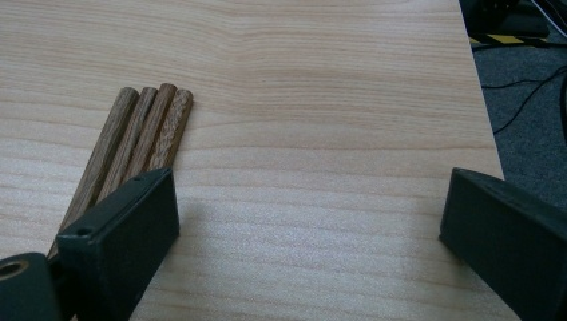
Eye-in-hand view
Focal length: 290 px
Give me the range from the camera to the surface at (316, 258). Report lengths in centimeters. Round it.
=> 9
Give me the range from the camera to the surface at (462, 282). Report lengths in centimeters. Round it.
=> 9
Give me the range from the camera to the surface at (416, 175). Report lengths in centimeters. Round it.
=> 11
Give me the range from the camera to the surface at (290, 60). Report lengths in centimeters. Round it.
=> 13
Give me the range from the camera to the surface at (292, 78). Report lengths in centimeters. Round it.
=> 13
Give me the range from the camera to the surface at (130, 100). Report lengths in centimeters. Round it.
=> 12
